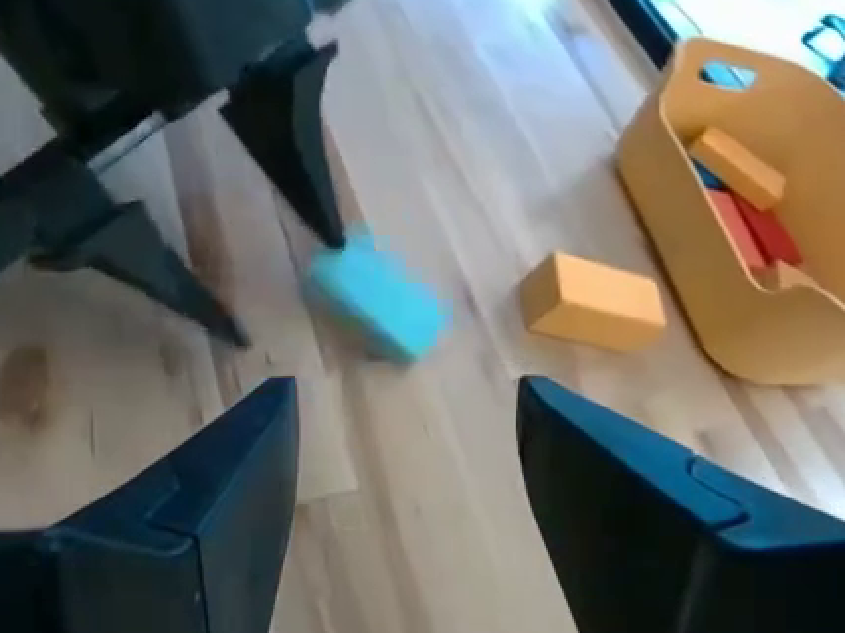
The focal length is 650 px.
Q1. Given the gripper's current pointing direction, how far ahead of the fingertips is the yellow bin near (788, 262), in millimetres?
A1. That'd be 288 millimetres.

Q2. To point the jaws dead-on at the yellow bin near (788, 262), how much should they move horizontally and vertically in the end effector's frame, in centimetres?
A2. The gripper should go 26.1 centimetres right and 6.7 centimetres down.

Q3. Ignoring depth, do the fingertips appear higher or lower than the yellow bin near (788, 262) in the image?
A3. The fingertips are lower in the image.

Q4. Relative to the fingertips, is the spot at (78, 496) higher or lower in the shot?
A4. In the shot, the spot at (78, 496) appears lower than the fingertips.

